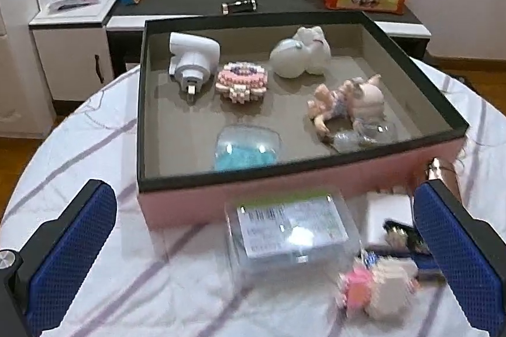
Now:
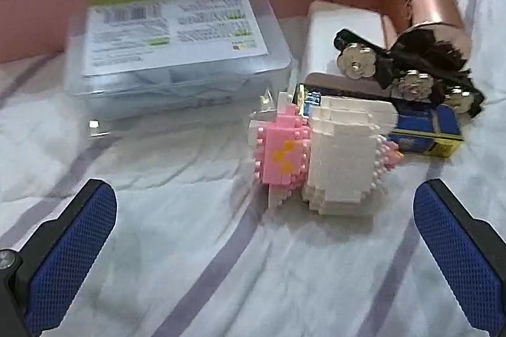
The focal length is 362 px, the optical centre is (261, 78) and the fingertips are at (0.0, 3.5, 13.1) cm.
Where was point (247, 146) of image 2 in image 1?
[336, 287]
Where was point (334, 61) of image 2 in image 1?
[383, 236]
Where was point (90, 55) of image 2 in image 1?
[248, 243]
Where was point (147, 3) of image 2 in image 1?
[273, 206]
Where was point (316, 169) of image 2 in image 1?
[375, 298]
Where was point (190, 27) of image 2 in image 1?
[303, 224]
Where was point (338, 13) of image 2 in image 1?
[384, 199]
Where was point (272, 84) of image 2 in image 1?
[348, 252]
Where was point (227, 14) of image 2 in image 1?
[323, 213]
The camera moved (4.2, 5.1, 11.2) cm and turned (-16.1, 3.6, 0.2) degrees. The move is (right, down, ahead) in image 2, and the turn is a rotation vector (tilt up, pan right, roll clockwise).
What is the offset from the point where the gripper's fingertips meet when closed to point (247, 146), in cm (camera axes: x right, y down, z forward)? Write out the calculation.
In image 1: (336, 287)
Lens distortion: too large to triangulate
Depth by eye ≈ 14.5 cm
Right of the camera = (x - centre x) * depth / focal length = (247 - 261) * 14.5 / 362 = -0.6 cm
Down from the camera = (y - centre y) * depth / focal length = (146 - 78) * 14.5 / 362 = 2.7 cm
From the fingertips = (right, down, depth) - fingertips = (-0.6, 2.7, 14.5) - (0.0, 3.5, 13.1) = (-0.6, -0.8, 1.4) cm
Between the fingers? no
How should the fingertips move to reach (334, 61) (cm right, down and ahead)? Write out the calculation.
In image 1: (383, 236)
Lens distortion: too large to triangulate
Depth by eye ≈ 15.5 cm
Right of the camera = (x - centre x) * depth / focal length = (334 - 261) * 15.5 / 362 = 3.1 cm
Down from the camera = (y - centre y) * depth / focal length = (61 - 78) * 15.5 / 362 = -0.7 cm
From the fingertips = (right, down, depth) - fingertips = (3.1, -0.7, 15.5) - (0.0, 3.5, 13.1) = (3.1, -4.2, 2.4) cm
Between the fingers? no
